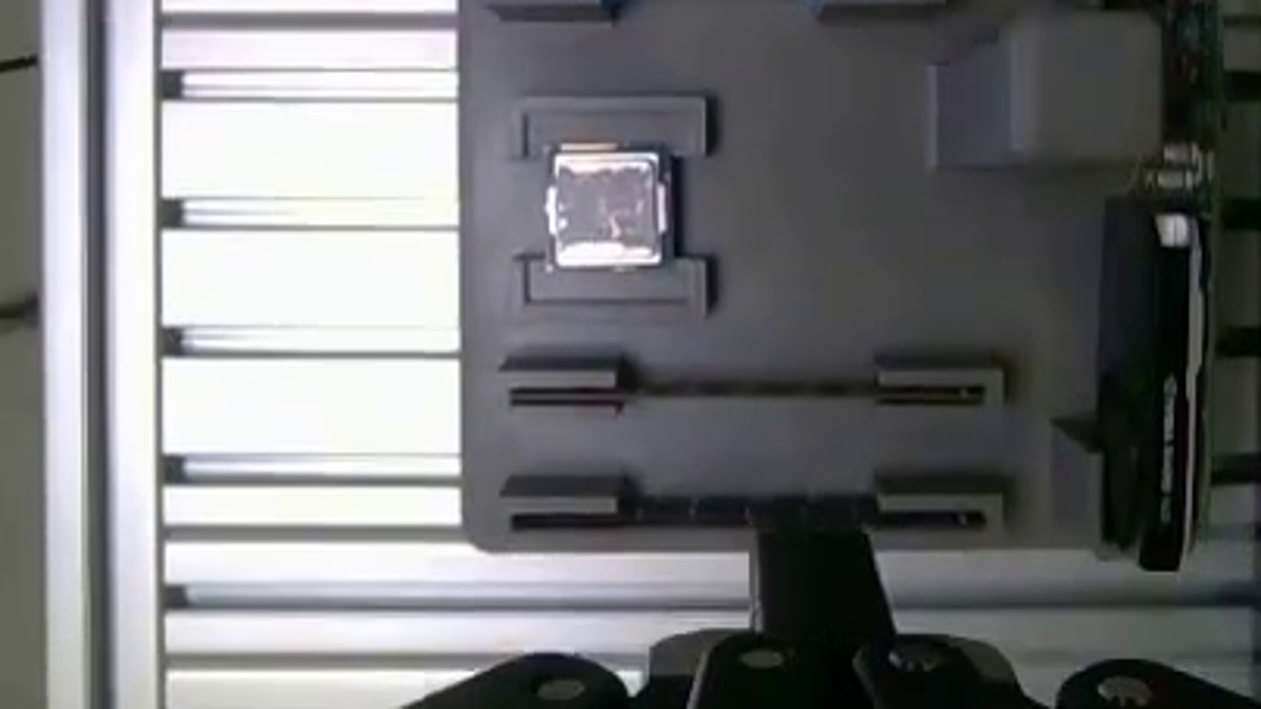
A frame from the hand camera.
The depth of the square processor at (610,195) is 35.6 centimetres.
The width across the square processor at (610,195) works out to 3.4 centimetres.
